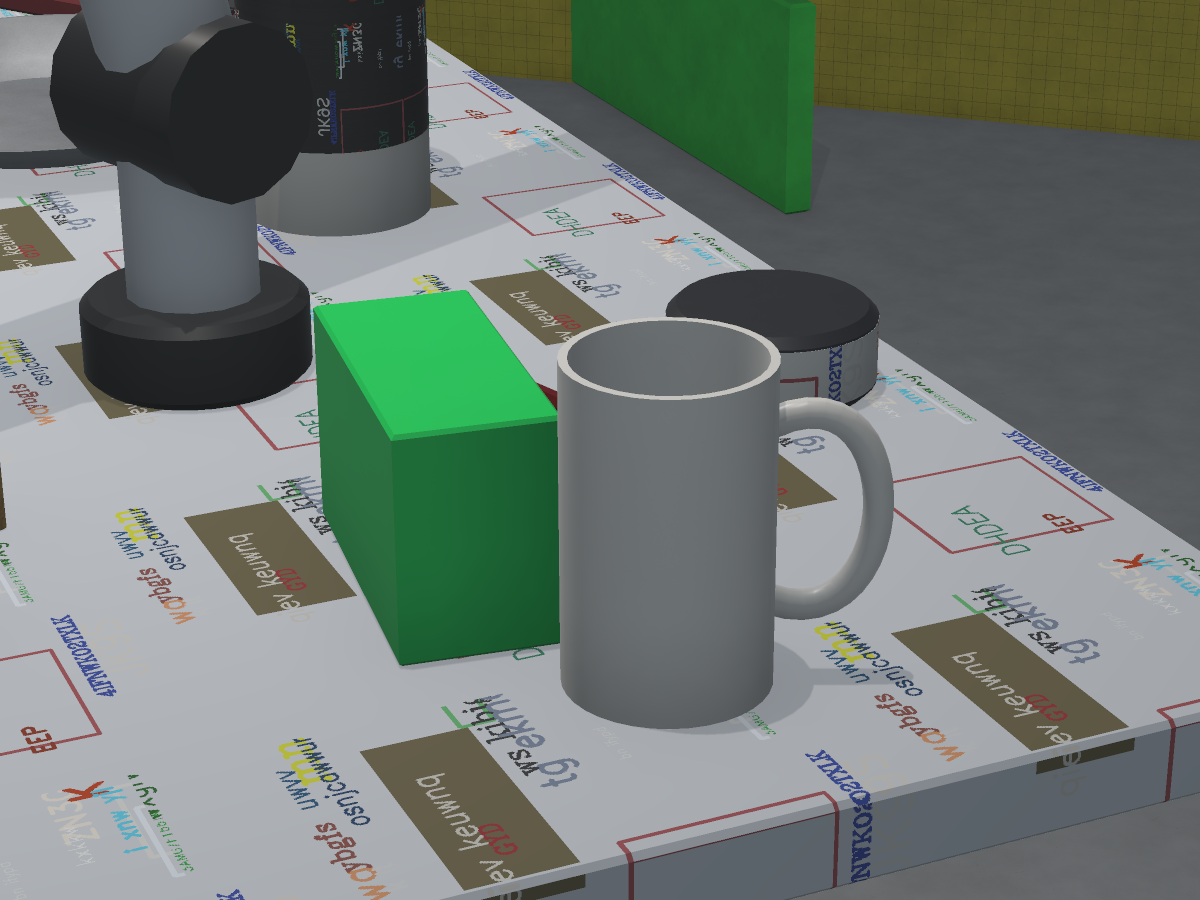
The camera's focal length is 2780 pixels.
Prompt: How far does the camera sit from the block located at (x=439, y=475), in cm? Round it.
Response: Maybe 88 centimeters.

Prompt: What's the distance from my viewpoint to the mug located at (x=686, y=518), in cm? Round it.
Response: Roughly 83 centimeters from the viewpoint.

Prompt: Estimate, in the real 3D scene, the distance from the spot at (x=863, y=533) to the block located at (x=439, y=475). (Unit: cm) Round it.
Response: I'd say 13 centimeters.

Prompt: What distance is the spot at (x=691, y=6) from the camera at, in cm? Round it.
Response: It's about 359 centimeters away.

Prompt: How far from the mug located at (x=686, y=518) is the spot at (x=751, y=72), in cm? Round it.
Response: My estimate is 268 centimeters.

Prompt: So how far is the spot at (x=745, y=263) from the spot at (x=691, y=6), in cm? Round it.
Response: I get 239 centimeters.

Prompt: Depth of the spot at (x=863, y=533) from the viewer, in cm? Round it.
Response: About 87 centimeters.

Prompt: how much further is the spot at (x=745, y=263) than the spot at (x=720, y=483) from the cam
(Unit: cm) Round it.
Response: My estimate is 42 centimeters.

